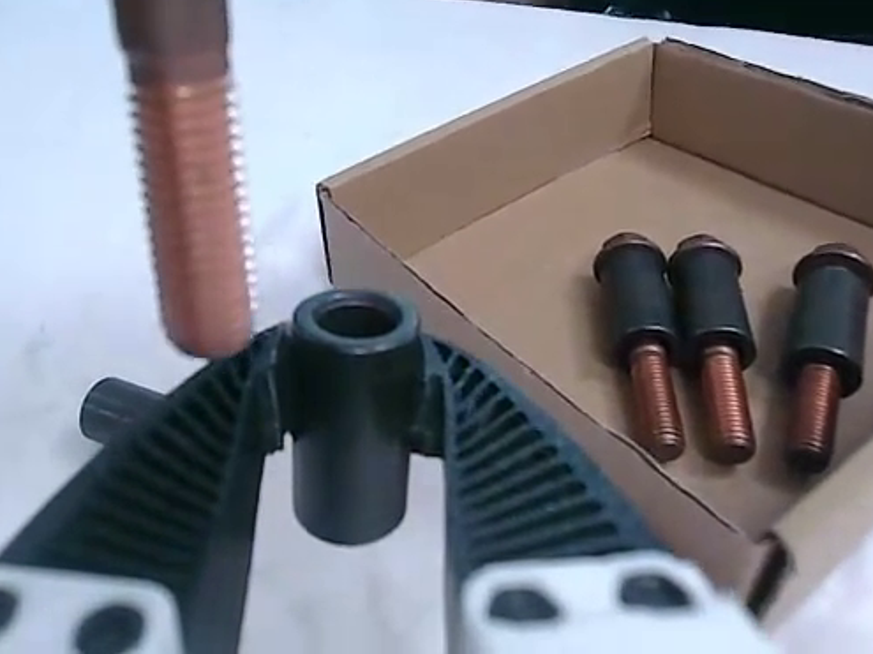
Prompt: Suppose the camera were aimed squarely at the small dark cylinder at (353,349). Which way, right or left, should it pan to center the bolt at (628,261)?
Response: right

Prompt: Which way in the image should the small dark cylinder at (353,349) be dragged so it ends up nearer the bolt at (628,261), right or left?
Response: right

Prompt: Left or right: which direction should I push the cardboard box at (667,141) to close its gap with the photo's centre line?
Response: left

